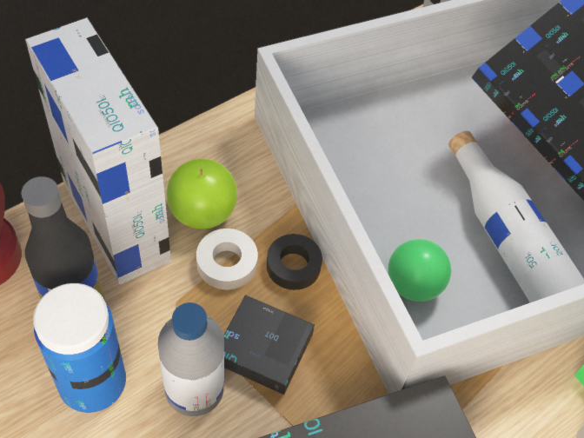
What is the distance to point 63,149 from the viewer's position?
0.86m

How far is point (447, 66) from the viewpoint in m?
1.10

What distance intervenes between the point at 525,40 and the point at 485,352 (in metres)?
0.35

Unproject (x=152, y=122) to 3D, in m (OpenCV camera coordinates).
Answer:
(-0.123, -0.085, 0.739)

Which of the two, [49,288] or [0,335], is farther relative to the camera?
[0,335]

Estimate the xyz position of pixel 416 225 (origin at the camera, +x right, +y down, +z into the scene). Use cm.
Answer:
(14.3, 0.8, 97.5)

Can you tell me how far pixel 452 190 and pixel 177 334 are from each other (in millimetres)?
426

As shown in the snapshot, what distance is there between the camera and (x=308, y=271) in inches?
35.94

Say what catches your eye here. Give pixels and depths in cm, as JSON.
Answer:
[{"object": "jar", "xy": [80, 347], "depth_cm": 70.9}, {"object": "bottle", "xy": [56, 241], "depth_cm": 73.1}]

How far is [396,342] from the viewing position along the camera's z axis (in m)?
0.80

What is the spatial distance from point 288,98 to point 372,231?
181 millimetres

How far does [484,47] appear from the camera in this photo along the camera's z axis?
110.0 centimetres

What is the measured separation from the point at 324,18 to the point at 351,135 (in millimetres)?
608

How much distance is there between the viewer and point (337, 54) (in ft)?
3.27

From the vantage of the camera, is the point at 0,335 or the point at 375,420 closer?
the point at 375,420

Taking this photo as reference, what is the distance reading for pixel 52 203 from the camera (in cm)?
69.2

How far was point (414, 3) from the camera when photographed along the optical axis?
1.74 metres
